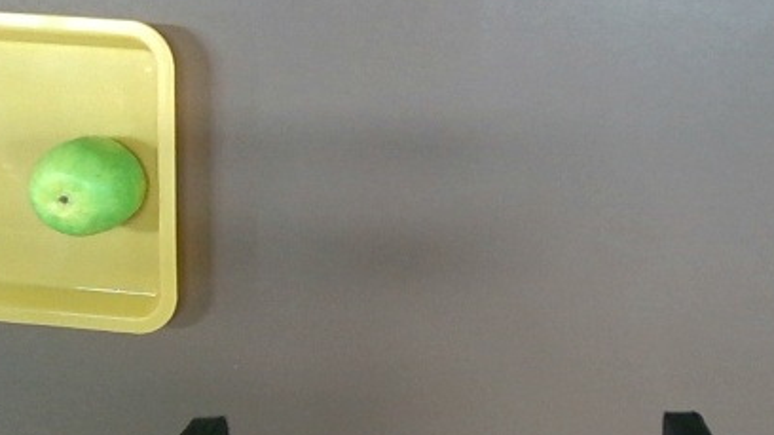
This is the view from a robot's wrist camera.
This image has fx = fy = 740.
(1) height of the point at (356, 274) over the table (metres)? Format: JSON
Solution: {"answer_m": 0.000}
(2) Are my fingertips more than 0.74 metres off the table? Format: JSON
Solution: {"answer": false}
